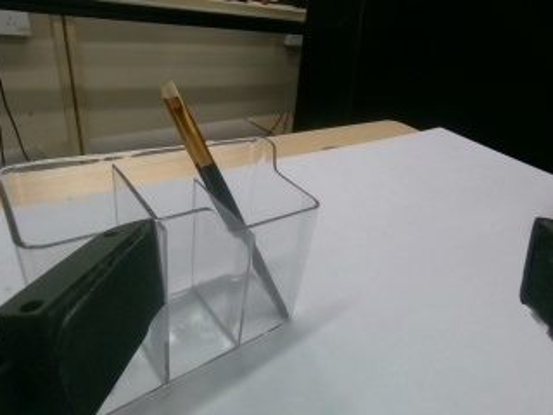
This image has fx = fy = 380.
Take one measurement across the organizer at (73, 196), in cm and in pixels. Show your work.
Actual span ≈ 11.5 cm
Edge pixels: (125, 154), (229, 350)
Apparent span = √((229 − 125)² + (350 − 154)²) = 222 px
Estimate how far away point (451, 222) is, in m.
0.390
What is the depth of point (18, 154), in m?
1.214
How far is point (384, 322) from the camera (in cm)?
25.1
